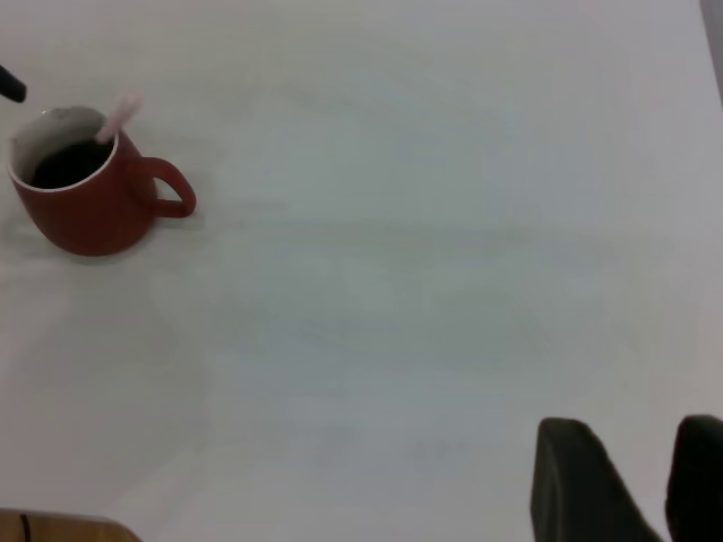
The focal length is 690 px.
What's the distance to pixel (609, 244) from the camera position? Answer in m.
0.580 m

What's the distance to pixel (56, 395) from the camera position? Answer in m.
0.507 m

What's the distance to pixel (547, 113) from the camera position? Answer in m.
0.655 m

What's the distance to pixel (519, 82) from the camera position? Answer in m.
0.676 m

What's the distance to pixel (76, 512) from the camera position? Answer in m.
0.466 m

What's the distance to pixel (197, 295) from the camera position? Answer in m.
0.551 m

